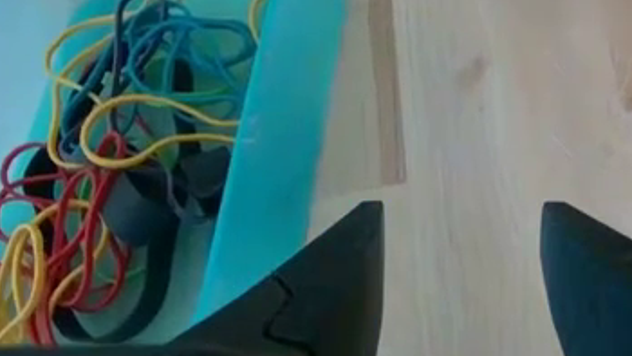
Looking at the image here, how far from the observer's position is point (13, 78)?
328mm

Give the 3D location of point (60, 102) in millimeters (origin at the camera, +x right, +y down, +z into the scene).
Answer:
(-122, -38, 303)

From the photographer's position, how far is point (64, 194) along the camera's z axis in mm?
268

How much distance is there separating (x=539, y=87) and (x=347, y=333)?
0.177 metres

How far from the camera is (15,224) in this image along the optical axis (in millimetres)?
287

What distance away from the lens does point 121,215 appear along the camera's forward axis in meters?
0.241

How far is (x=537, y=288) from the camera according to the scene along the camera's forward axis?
200 millimetres

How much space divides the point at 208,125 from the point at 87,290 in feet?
0.264

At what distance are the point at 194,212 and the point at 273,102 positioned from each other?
2.60 inches

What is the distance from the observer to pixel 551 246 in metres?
0.095

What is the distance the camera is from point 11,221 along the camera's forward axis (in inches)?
11.33

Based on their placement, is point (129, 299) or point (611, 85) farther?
point (129, 299)

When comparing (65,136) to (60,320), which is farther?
(65,136)

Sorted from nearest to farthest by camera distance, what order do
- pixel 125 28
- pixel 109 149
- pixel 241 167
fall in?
pixel 241 167
pixel 109 149
pixel 125 28

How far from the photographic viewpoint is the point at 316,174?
0.250 meters

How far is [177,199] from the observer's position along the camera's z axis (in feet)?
0.823

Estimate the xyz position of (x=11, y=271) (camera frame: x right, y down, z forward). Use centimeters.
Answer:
(-12.4, 3.8, 26.8)

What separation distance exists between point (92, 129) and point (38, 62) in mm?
81

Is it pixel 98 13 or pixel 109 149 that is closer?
pixel 109 149

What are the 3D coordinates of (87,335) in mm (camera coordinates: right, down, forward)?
(-88, 61, 252)

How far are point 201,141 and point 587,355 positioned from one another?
0.208m

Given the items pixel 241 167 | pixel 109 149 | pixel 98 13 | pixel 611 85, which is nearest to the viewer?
pixel 241 167

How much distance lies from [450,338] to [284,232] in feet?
0.235
